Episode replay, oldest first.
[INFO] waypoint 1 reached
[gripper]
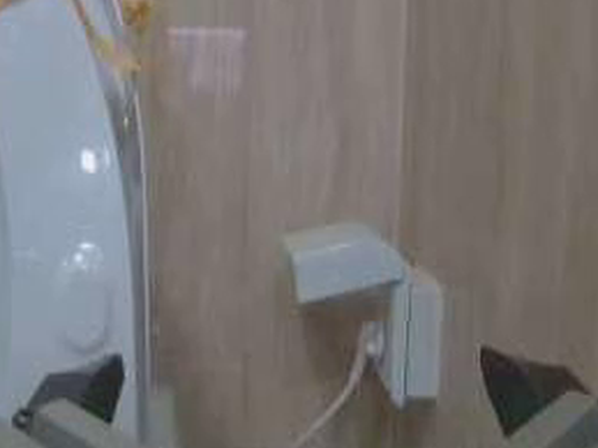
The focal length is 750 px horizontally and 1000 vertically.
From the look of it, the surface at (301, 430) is 34.1 inches from the camera.
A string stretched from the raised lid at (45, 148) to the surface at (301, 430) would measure 18.4 inches.
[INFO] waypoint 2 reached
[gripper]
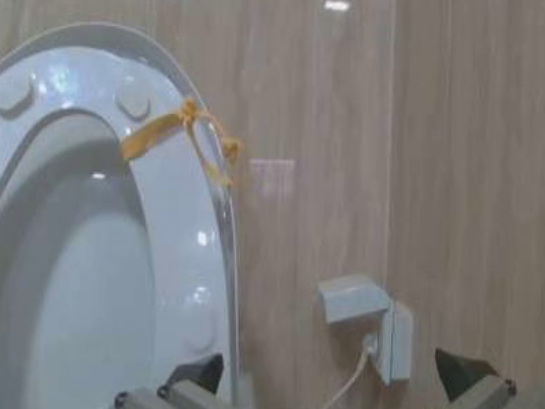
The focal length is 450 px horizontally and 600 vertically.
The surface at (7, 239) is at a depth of 21.4 inches.
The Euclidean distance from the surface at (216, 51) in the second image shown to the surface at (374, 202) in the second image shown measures 14.8 inches.
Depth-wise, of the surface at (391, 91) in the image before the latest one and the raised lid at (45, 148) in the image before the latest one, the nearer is the raised lid at (45, 148) in the image before the latest one.
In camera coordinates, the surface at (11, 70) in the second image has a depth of 21.0 inches.
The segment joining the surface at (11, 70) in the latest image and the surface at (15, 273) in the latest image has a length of 7.0 inches.
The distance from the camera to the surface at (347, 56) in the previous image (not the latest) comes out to 34.3 inches.
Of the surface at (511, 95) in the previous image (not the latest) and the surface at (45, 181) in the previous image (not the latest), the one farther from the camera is the surface at (511, 95) in the previous image (not the latest).
